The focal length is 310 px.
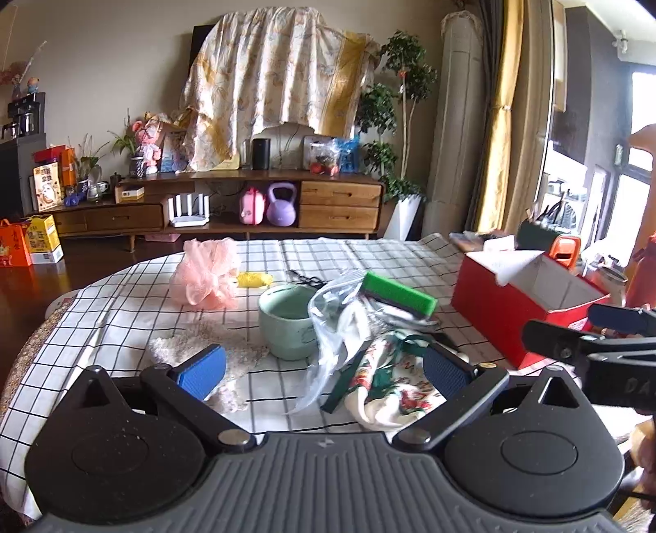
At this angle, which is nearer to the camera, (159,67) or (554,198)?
(159,67)

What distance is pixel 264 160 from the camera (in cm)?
190.1

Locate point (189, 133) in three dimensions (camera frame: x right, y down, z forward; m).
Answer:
(-0.854, -0.882, 1.658)

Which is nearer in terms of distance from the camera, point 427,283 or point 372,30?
point 427,283

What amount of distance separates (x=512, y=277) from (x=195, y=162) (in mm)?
1861

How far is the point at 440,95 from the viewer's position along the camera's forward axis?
1.744 metres

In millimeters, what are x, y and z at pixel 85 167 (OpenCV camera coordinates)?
(-1765, -779, 1653)

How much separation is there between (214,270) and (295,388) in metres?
0.225

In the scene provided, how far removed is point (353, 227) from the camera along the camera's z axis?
1.953m

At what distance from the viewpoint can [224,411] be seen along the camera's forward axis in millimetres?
300

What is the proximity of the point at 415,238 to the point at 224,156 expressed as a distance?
1492 millimetres

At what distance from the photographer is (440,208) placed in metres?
1.983

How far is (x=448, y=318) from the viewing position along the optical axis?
1.689ft

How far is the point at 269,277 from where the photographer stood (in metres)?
0.581

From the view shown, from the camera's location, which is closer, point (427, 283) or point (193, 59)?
point (427, 283)

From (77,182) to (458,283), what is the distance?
96.01 inches

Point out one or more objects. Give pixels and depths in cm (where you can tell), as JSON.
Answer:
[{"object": "checked tablecloth", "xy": [135, 295], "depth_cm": 48.5}, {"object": "pink mesh puff", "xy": [204, 279]}, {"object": "printed cloth bag", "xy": [390, 381]}, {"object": "pale green cup", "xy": [286, 322], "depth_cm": 35.5}, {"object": "clear plastic bag", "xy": [340, 323]}, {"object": "green sponge", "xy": [399, 293], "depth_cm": 42.0}]

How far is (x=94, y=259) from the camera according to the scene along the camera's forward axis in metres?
1.612
